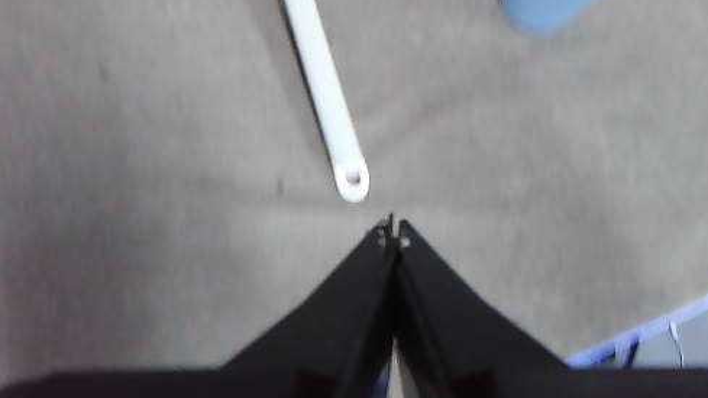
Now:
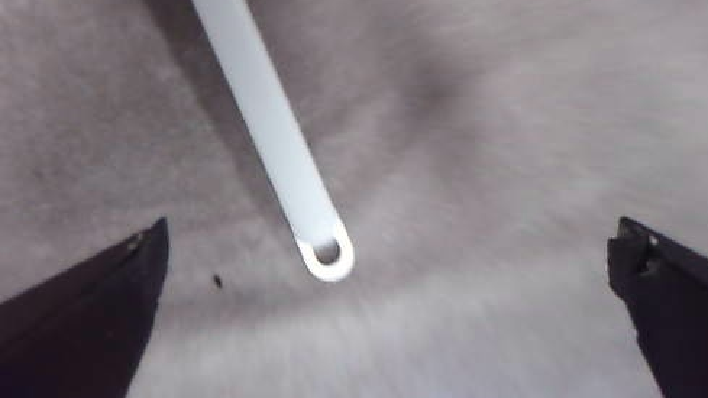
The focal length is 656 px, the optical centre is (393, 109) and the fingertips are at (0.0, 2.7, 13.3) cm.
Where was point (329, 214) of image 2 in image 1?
[357, 157]
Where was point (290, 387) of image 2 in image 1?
[320, 254]
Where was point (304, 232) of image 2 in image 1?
[341, 161]
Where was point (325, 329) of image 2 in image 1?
[346, 223]
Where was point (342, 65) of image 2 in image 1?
[372, 83]
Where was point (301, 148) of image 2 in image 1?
[346, 118]
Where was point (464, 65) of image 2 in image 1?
[445, 97]
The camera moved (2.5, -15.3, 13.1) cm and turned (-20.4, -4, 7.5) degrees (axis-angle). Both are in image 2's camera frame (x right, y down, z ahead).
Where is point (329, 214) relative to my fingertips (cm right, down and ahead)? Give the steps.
Match in image 1: (357, 157)
Lens distortion: small
Corrected for the turn = (357, 157) rotated by (20.4, 4, -7.5) degrees = (394, -80)
Disparity in y = -80 - 214 = -294 px
Pixels from centre = -80 - 109 = -189 px
Depth = (focal length · move down - pixels from centre · move ahead) / disparity = (656 · (-15.3) - (-189) · 13.1) / (-294) = (-10036.8 - (-2475.9)) / (-294) = -7560.9 / (-294) = 25.7 cm
Right of the camera = (x - centre x) · depth / focal length = (329 - 393) · 25.7 / 656 = -2.5 cm
Down from the camera = (y - centre y) · depth / focal length = (214 - 109) · 25.7 / 656 = 4.1 cm
Offset = (right, down, depth) - fingertips = (-2.5, 4.1, 25.7) - (0.0, 2.7, 13.3) = (-2.5, 1.4, 12.4) cm
Would closing now pinch that exact spot? no
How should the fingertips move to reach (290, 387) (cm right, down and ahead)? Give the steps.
Match in image 1: (320, 254)
Lens distortion: small
Corrected for the turn = (320, 254) rotated by (20.4, 4, -7.5) degrees = (371, 23)
Disparity in y = 23 - 387 = -364 px
Pixels from centre = 23 - 109 = -86 px
Depth = (focal length · move down - pixels from centre · move ahead) / disparity = (656 · (-15.3) - (-86) · 13.1) / (-364) = (-10036.8 - (-1126.6)) / (-364) = -8910.2 / (-364) = 24.5 cm
Right of the camera = (x - centre x) · depth / focal length = (290 - 393) · 24.5 / 656 = -3.8 cm
Down from the camera = (y - centre y) · depth / focal length = (387 - 109) · 24.5 / 656 = 10.4 cm
Offset = (right, down, depth) - fingertips = (-3.8, 10.4, 24.5) - (0.0, 2.7, 13.3) = (-3.8, 7.7, 11.2) cm
Would closing now pinch that exact spot? no
